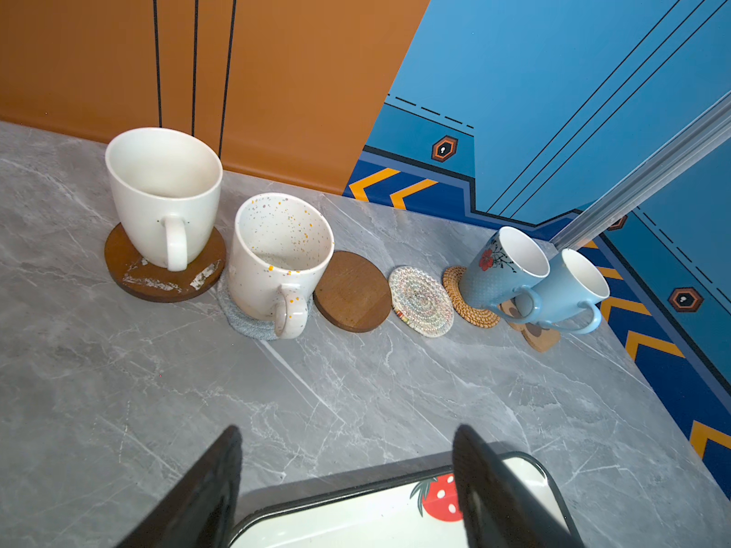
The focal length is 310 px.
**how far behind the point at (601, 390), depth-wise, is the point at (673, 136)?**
10 cm

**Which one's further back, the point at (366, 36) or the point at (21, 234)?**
The point at (366, 36)

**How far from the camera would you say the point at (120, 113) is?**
36 cm

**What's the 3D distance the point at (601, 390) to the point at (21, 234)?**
76 cm

